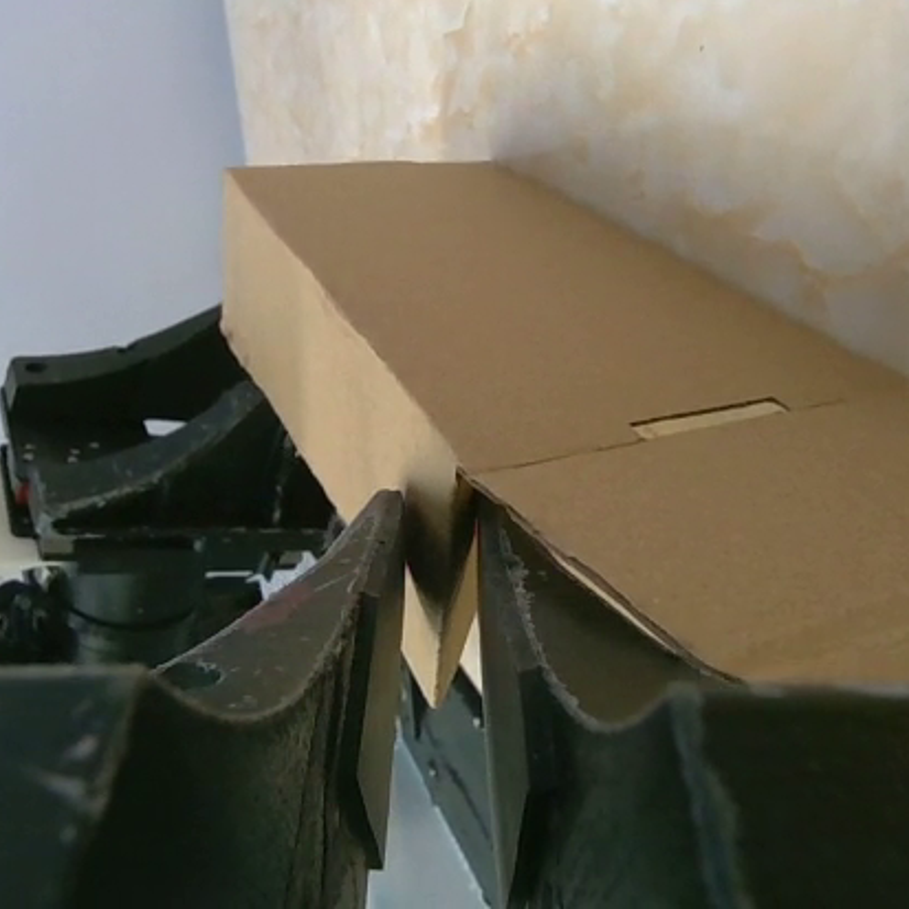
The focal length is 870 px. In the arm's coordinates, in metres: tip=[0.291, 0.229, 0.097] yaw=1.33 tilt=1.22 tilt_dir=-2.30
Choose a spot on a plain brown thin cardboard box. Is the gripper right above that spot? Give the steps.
Plain brown thin cardboard box: pixel (800, 513)
Where the gripper would land: (818, 424)
Error right in the image ≈ 0.043 m (as if seen from straight overhead; perspective puts the point's pixel left of the landing spot)
Error up in the image ≈ 0.014 m (as if seen from straight overhead; perspective puts the point's pixel below the landing spot)
Image right, in the arm's axes = (cos(yaw), sin(yaw)) = (cos(1.33), sin(1.33)) = (0.238, 0.971)
Image up, in the arm's axes = (-sin(yaw), cos(yaw)) = (-0.971, 0.238)
Move = error right * image right + error up * image up = 0.043 * (0.238, 0.971) + 0.014 * (-0.971, 0.238) = (-0.003, 0.045) m
Target = tip + move = (0.291, 0.229) + (-0.003, 0.045) = (0.288, 0.274) m
Length of the move = sqrt((-0.003)^2 + 0.045^2) = 0.045 m
Lined up (within 0.02 m)? 0.045 >= 0.02, so no
